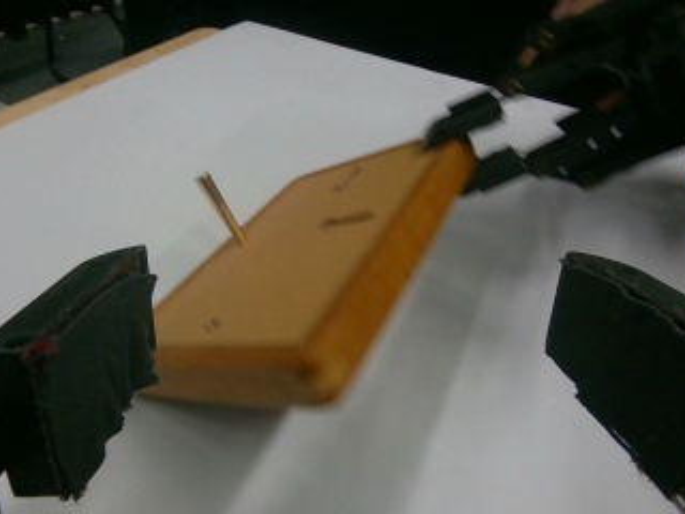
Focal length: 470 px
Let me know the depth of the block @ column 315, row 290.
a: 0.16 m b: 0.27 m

a

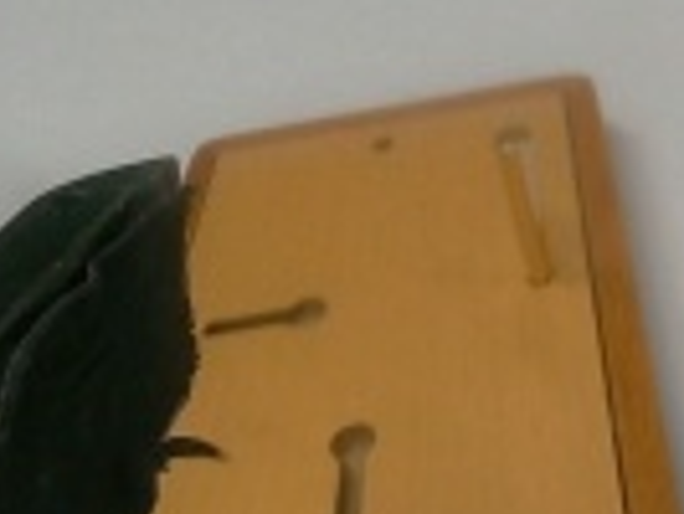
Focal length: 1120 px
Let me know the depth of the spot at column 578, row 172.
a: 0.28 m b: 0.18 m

a

